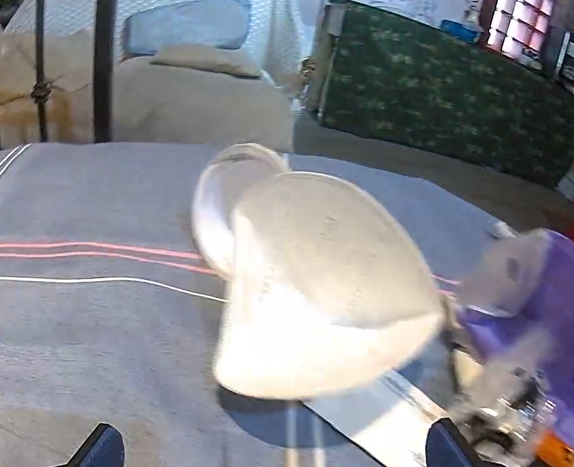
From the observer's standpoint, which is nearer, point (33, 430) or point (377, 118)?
point (33, 430)

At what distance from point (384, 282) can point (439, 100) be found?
2.124 metres

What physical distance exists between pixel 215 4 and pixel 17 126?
2.875ft

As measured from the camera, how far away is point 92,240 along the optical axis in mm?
275

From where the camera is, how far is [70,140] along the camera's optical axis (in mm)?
1064

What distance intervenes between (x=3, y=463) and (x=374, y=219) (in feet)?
0.693

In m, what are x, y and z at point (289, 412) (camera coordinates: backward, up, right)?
(-0.185, -0.089, 0.002)

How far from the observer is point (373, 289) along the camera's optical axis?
0.606 ft

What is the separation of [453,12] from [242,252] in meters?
2.622

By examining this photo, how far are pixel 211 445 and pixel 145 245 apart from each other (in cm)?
16.5

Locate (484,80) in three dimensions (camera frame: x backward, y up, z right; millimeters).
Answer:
(-1952, 918, 1096)

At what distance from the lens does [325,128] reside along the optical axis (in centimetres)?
207.9

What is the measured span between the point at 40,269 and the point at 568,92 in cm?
283.3

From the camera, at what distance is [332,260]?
0.623 ft

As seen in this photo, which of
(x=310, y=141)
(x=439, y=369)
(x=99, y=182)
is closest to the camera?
(x=439, y=369)

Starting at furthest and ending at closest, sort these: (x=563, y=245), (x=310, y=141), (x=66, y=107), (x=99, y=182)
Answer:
(x=310, y=141)
(x=66, y=107)
(x=99, y=182)
(x=563, y=245)

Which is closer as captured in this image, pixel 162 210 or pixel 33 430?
pixel 33 430

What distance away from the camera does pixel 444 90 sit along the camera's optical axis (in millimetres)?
1971

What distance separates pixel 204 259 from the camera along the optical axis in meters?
0.279

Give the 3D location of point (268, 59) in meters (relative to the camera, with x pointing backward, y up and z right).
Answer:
(-1.520, 0.715, -0.071)

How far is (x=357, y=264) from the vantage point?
0.187 metres

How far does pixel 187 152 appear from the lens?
0.422m

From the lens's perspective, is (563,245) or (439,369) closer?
(563,245)
